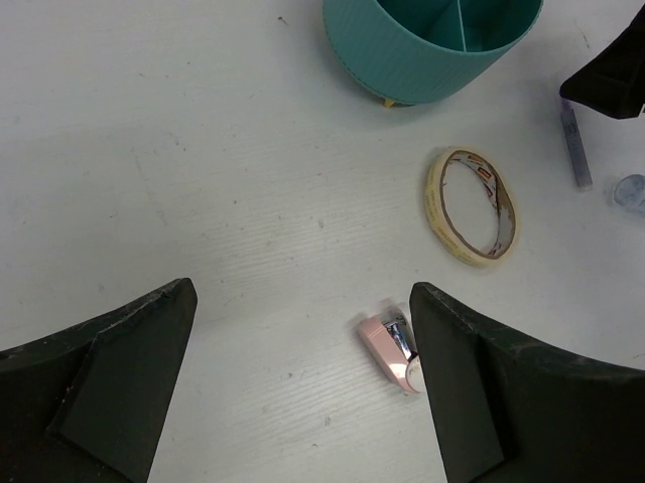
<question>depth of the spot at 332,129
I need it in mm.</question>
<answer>331mm</answer>
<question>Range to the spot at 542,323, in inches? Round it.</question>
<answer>14in</answer>
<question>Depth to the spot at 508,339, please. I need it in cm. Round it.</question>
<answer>9cm</answer>
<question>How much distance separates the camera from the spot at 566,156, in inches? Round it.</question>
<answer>15in</answer>
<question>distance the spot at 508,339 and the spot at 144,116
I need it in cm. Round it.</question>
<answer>30cm</answer>
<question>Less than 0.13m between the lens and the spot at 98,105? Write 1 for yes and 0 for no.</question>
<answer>0</answer>
